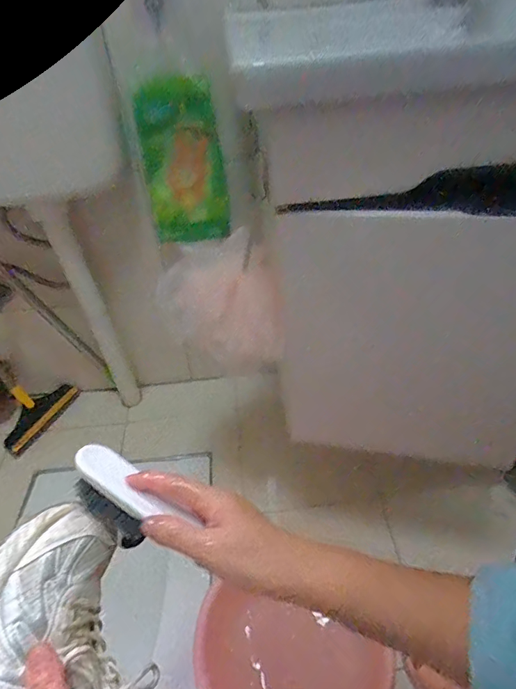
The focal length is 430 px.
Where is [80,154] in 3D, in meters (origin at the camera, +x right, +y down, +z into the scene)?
(-0.318, -0.339, 0.762)

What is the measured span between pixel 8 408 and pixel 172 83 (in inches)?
32.69

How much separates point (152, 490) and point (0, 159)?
26.67 inches

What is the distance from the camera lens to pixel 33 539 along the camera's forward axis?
307 mm

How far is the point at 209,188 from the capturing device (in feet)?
2.51

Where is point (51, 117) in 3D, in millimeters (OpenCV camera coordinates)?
(-350, -385, 722)

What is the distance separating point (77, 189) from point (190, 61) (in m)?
0.30

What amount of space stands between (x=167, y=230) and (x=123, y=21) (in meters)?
0.32

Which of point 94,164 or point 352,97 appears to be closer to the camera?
point 352,97

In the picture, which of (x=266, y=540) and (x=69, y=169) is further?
(x=69, y=169)

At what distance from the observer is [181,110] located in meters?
0.69

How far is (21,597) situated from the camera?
0.930ft

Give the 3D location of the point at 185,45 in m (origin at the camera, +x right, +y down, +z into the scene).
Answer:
(-0.112, -0.459, 0.653)

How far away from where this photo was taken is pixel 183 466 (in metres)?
1.01

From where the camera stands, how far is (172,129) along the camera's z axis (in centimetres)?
70.8

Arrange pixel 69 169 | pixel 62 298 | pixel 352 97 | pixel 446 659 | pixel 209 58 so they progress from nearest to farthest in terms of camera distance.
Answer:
pixel 446 659 < pixel 352 97 < pixel 209 58 < pixel 69 169 < pixel 62 298

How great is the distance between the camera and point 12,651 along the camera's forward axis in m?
0.27

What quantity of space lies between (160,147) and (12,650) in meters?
0.70

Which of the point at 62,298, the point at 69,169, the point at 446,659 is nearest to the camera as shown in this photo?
the point at 446,659

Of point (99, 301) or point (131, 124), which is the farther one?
point (99, 301)

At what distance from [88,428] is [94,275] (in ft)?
1.42

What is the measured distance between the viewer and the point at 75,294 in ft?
3.00

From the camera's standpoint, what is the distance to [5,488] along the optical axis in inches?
40.29
